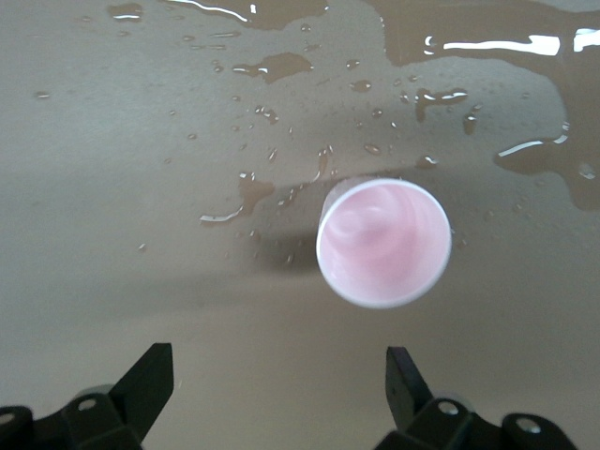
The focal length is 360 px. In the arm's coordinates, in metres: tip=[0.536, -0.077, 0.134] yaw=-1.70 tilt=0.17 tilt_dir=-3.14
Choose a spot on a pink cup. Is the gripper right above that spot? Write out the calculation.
Pink cup: at (384, 238)
Going straight down, the gripper lands at: (286, 261)
Gap right in the picture ≈ 0.073 m
Gap up in the picture ≈ 0.026 m
Picture right, in the arm's axes = (cos(yaw), sin(yaw)) = (cos(-1.70), sin(-1.70)) = (-0.129, -0.992)
Picture up, in the arm's axes = (-sin(yaw), cos(yaw)) = (0.992, -0.129)
Move = gap right × picture right + gap up × picture up = 0.073 × (-0.129, -0.992) + 0.026 × (0.992, -0.129) = (0.016, -0.076) m
Goal = tip + move = (0.536, -0.077) + (0.016, -0.076) = (0.552, -0.153) m
Distance to move = √(0.016² + (-0.076)²) = 0.078 m
Lined up (within 0.02 m)? 0.078 ≥ 0.02, so no
